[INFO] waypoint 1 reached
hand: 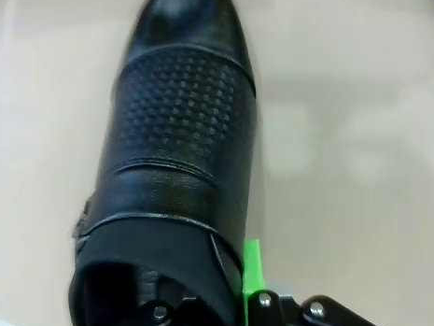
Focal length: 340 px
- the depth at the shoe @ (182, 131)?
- 13.0 centimeters.
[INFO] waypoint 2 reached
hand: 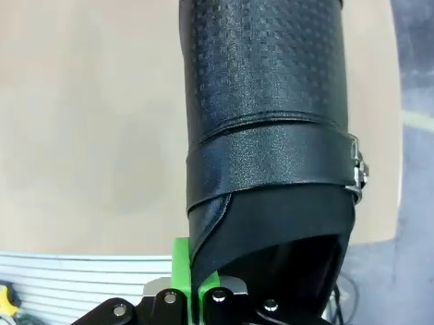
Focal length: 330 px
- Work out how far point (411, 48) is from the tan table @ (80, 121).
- 114.9 centimeters.
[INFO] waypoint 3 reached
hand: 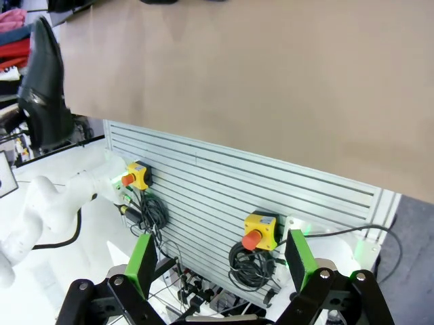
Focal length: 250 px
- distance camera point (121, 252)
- 111.5 centimeters.
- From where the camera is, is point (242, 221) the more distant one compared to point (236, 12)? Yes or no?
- Yes.
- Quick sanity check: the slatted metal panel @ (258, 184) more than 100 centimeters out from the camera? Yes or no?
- No.
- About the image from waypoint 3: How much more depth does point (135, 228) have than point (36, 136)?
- 68.3 centimeters.
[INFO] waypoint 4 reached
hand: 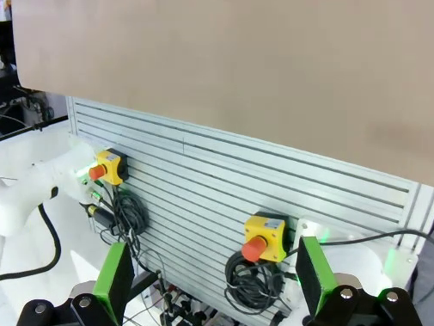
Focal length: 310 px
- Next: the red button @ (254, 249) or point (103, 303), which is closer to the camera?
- Point (103, 303).
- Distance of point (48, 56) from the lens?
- 68.0 centimeters.
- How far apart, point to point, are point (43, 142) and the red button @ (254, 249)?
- 101.5 centimeters.
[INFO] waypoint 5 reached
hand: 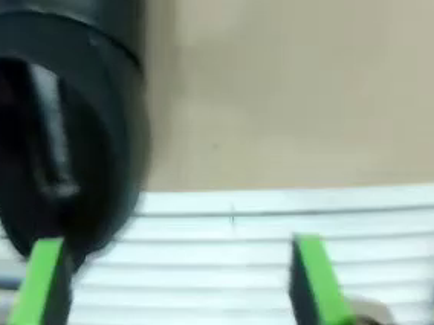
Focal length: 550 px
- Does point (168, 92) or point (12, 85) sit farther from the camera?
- Point (168, 92).
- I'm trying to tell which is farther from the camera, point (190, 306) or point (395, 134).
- Point (190, 306).
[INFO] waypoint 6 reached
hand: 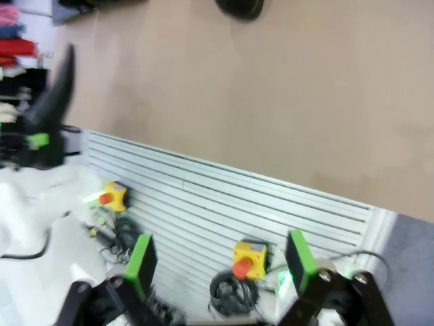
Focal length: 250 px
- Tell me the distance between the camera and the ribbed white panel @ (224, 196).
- 62.3 centimeters.
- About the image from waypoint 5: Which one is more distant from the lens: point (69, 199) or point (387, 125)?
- Point (387, 125).
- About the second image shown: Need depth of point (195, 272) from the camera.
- 11.2 centimeters.
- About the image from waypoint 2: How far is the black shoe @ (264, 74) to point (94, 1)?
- 28.4 centimeters.
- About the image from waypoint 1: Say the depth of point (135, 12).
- 21.5 centimeters.
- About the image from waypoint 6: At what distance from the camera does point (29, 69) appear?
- 137.2 centimeters.
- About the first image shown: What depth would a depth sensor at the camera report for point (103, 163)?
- 13.6 centimeters.
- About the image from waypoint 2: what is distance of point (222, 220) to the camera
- 10.6 centimeters.
